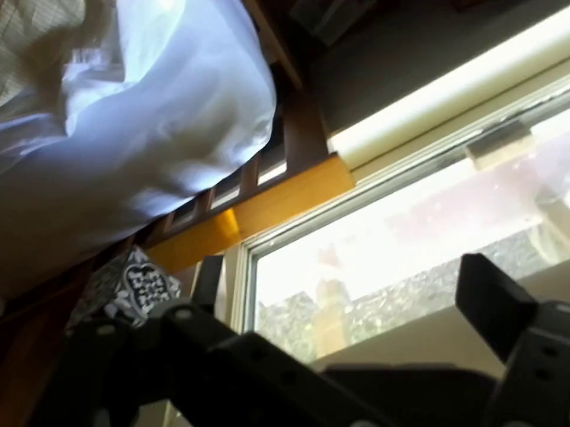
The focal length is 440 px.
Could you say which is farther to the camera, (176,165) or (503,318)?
(176,165)

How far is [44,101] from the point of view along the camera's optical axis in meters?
0.593

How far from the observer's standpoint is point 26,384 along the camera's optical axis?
0.638 m

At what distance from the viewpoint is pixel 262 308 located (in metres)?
0.772

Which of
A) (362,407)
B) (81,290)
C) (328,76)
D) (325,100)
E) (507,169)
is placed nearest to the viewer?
(362,407)

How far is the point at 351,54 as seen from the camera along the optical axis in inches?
40.17

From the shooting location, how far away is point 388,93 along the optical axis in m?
0.745

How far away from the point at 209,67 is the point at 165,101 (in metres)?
0.085

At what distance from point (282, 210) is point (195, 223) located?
14.6 centimetres

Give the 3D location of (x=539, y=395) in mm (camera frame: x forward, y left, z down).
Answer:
(80, -45, 33)

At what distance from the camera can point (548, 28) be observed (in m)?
0.639

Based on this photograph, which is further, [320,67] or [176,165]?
[320,67]

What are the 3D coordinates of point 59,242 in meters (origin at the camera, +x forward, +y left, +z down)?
(0.801, 0.427, 0.056)

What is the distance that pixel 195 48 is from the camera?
0.624 m

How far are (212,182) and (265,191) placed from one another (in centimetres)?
13.7

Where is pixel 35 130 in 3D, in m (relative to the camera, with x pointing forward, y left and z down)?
(0.617, 0.363, -0.122)

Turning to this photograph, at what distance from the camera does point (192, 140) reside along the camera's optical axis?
0.704 meters

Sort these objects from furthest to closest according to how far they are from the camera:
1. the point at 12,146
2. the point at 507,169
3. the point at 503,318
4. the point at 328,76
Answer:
the point at 328,76 → the point at 507,169 → the point at 12,146 → the point at 503,318

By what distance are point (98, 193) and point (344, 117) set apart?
1.475 ft

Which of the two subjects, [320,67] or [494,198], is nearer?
[494,198]

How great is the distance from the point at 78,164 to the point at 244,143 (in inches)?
10.86

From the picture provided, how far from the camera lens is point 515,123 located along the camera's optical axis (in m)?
0.711

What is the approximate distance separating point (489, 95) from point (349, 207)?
285 mm
